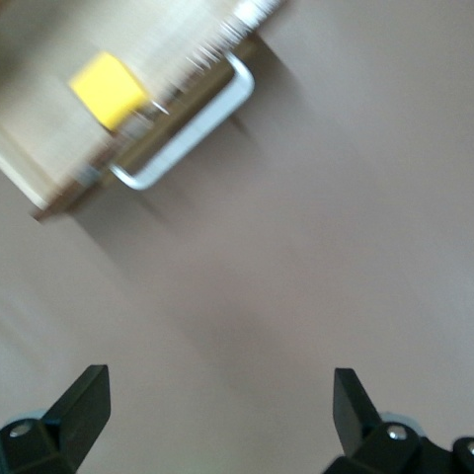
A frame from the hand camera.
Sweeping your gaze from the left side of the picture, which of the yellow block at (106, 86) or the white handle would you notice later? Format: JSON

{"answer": "the white handle"}

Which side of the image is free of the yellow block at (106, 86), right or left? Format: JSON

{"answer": "right"}

